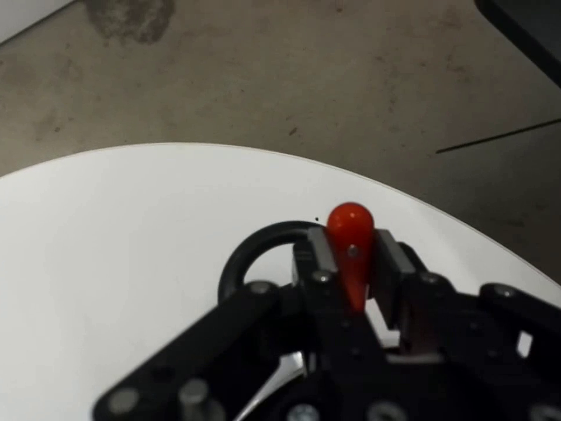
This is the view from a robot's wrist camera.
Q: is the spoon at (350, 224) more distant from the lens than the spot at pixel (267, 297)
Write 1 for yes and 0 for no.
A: 1
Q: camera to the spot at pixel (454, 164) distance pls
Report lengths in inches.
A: Roughly 40.6in.
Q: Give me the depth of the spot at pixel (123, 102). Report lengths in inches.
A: Roughly 49.3in.
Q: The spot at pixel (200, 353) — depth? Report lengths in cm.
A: Roughly 9.4cm.
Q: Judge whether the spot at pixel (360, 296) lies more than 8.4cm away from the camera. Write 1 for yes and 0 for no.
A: 1
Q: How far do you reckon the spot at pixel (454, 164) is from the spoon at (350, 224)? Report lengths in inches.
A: Roughly 37.8in.
